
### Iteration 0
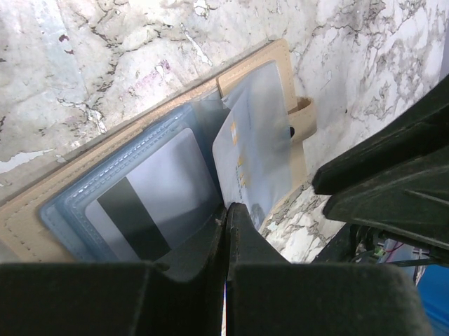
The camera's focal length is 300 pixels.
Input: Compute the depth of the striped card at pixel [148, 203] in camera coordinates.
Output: The camera sees the striped card at pixel [148, 203] at a depth of 12.1 cm.

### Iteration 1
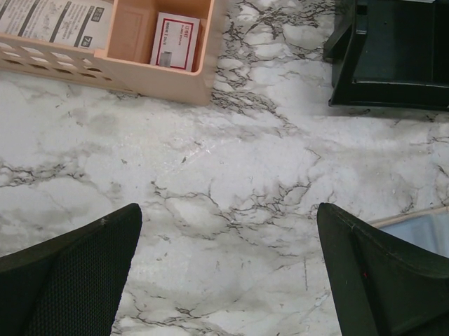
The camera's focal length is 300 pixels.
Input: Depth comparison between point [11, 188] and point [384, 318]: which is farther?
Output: In this photo, of point [11, 188] and point [384, 318], the more distant one is point [11, 188].
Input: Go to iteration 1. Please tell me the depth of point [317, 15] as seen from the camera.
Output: The estimated depth of point [317, 15] from the camera is 28.8 cm.

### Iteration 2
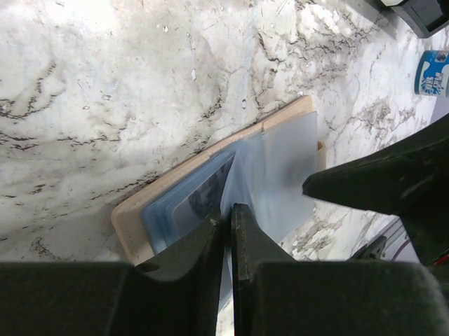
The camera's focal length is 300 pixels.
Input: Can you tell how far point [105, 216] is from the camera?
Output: Measured from the camera, point [105, 216] is 13.1 cm away.
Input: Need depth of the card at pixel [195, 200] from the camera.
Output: The camera depth at the card at pixel [195, 200] is 15.5 cm.
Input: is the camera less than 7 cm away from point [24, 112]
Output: no
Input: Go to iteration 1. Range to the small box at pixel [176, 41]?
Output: The estimated depth of the small box at pixel [176, 41] from the camera is 27.3 cm.
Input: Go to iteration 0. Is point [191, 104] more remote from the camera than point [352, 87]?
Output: no
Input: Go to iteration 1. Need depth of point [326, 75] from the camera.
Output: Relative to the camera, point [326, 75] sits at a depth of 28.6 cm.
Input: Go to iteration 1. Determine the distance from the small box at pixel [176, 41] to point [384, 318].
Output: The small box at pixel [176, 41] and point [384, 318] are 26.2 cm apart.
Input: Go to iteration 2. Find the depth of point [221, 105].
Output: Measured from the camera, point [221, 105] is 16.3 cm away.
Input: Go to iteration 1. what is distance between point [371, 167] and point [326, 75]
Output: distance from point [371, 167] to point [326, 75] is roughly 9.8 cm
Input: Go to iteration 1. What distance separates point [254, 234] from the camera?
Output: The photo places point [254, 234] at a depth of 28.3 cm.
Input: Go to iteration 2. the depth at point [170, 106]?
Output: Relative to the camera, point [170, 106] sits at a depth of 14.1 cm.
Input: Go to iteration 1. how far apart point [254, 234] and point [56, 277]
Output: Going straight from point [254, 234] to point [56, 277] covers 21.6 cm.
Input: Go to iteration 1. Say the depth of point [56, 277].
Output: From where the picture was taken, point [56, 277] is about 8.3 cm away.
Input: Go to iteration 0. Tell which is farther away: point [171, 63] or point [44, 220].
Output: Comparing how far point [171, 63] and point [44, 220] are from the camera, the farther is point [171, 63].
